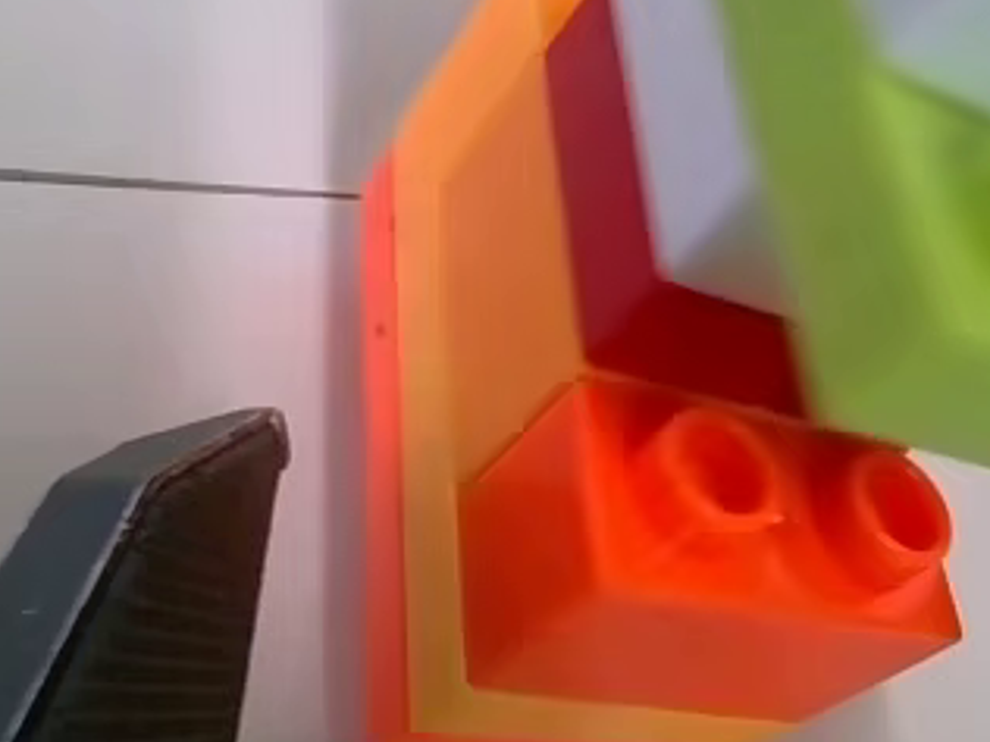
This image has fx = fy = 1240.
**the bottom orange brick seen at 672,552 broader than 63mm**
Nope

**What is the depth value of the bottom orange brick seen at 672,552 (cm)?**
8.8cm

